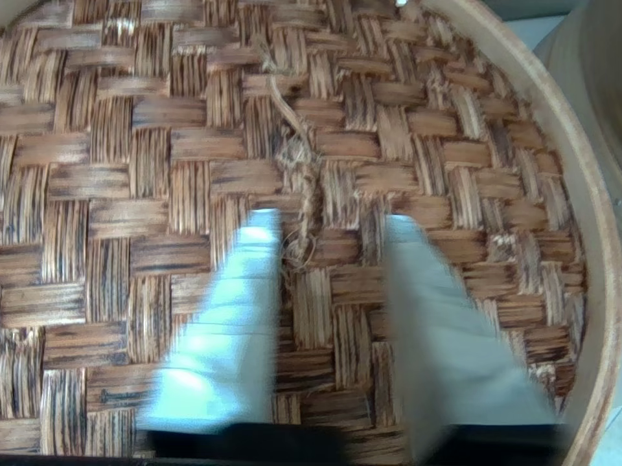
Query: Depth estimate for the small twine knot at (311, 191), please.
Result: 150 millimeters
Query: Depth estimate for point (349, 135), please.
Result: 161 millimeters
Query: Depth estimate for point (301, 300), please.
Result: 142 millimeters
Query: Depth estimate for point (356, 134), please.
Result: 161 millimeters
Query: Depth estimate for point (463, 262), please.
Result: 159 millimeters
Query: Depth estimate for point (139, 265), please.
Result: 135 millimeters
